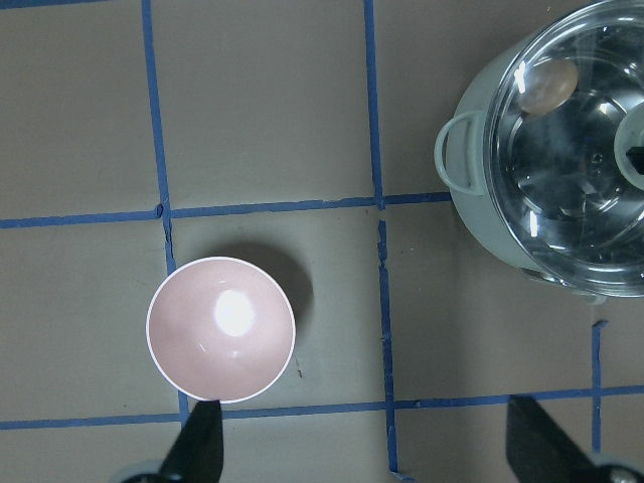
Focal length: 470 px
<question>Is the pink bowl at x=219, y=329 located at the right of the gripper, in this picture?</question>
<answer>no</answer>
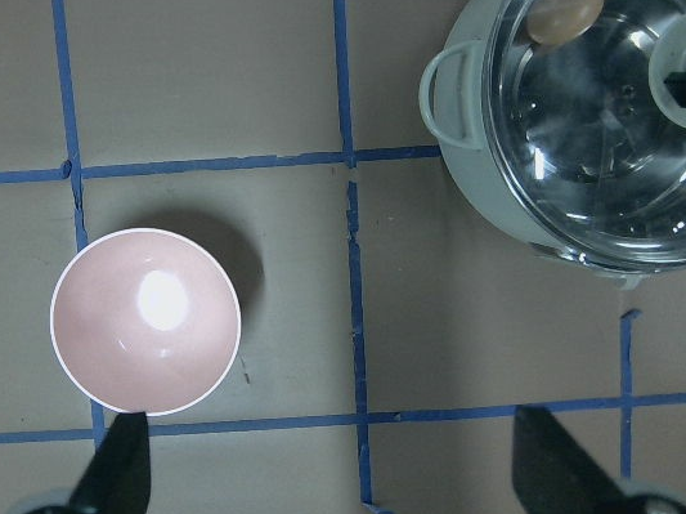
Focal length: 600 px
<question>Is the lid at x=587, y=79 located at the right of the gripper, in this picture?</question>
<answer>yes</answer>
